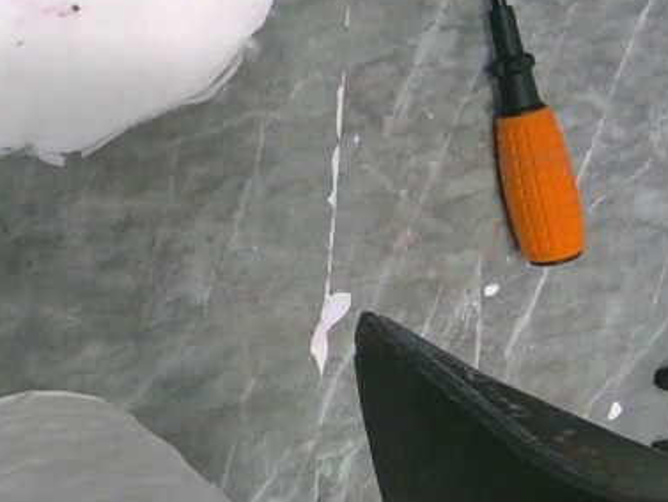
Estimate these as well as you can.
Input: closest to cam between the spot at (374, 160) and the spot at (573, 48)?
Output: spot at (374, 160)
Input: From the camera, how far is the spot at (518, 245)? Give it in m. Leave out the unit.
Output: 0.36
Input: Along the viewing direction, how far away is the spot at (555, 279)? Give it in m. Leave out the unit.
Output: 0.37
